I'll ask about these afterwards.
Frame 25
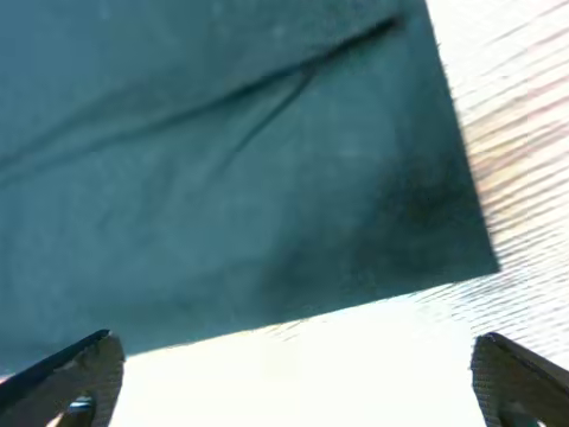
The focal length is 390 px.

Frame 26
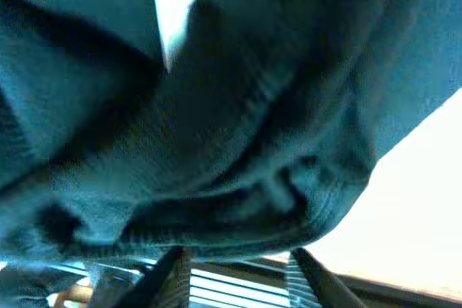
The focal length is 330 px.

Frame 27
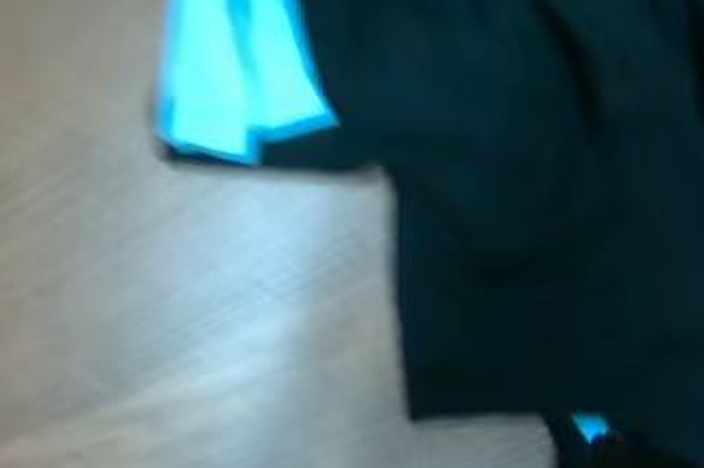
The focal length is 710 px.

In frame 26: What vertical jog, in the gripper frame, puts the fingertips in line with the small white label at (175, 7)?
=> up by 68mm
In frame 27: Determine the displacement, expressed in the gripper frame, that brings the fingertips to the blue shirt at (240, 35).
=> left by 6mm, up by 13mm, forward by 227mm
